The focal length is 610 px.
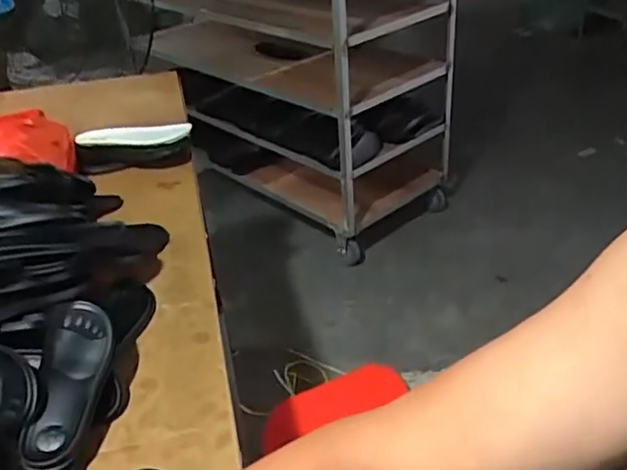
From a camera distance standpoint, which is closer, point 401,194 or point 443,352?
point 443,352

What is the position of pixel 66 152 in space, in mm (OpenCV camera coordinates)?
(-570, -191, 1396)

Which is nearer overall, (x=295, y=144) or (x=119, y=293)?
(x=119, y=293)

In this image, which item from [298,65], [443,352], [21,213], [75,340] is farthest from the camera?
[298,65]

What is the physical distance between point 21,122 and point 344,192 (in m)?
1.02

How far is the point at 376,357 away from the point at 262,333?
39.1cm

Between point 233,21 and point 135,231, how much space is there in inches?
38.25

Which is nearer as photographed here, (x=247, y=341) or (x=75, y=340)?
(x=75, y=340)

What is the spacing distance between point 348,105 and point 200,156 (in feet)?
2.81

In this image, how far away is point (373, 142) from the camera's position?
6.644 ft

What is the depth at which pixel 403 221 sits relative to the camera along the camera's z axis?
230.4 centimetres

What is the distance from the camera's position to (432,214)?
2.41 metres

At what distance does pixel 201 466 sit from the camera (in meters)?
0.76

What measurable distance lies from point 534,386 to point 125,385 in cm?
72.0

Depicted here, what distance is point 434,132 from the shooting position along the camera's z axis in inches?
86.01

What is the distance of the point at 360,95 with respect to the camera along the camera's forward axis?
1815mm

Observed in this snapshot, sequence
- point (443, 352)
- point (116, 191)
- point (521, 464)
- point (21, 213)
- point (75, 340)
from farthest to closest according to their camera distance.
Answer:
point (443, 352) → point (116, 191) → point (21, 213) → point (75, 340) → point (521, 464)

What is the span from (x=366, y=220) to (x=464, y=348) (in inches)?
21.87

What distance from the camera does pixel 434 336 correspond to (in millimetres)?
2089

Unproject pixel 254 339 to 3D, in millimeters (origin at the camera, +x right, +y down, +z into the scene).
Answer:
(-198, 353, 2044)

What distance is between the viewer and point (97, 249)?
3.330ft

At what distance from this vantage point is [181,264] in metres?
1.11

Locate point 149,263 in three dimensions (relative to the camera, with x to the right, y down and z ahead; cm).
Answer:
(-30.2, 5.2, 111.9)
